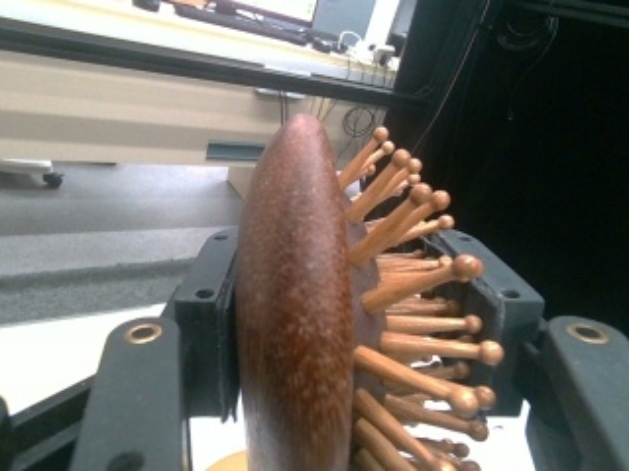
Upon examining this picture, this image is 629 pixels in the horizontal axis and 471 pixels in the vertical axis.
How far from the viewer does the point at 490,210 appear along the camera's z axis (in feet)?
4.626

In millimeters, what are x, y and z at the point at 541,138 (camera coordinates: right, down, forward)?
(657, -283, 1261)

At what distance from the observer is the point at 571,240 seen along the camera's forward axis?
3.962 feet

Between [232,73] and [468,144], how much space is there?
794mm

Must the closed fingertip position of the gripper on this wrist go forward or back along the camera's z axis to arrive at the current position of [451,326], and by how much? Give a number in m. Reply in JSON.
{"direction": "back", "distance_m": 0.021}

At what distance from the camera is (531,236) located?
130.6 cm

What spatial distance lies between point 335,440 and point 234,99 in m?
1.350

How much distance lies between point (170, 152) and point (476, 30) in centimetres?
95.5

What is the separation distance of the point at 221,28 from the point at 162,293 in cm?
82.0

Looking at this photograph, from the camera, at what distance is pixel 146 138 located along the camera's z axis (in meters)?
1.246

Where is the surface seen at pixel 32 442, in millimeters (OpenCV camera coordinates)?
(-44, 32, 63)

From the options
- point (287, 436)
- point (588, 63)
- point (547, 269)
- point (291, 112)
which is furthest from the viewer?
point (291, 112)

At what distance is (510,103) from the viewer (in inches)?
51.99

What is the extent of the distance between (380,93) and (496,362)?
1201 millimetres

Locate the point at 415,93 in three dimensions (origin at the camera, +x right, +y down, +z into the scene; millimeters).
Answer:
(300, -426, 1283)

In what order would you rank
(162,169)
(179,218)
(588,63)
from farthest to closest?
(162,169) → (179,218) → (588,63)

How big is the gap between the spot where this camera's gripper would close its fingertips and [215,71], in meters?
0.911

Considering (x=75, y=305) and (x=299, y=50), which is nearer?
(x=75, y=305)

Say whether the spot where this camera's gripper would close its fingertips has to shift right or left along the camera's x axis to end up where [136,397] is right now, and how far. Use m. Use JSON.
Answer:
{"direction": "left", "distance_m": 0.030}

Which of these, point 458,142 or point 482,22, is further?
point 458,142

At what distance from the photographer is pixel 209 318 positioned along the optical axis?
80 millimetres

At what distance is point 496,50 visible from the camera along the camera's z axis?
1.240 metres

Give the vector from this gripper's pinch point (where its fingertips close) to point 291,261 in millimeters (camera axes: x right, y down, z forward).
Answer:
(-9, -2, -42)

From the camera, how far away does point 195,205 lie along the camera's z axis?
1793 millimetres

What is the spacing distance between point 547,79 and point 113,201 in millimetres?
1541

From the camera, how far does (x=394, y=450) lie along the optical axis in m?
0.080

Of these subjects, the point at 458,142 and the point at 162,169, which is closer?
the point at 458,142
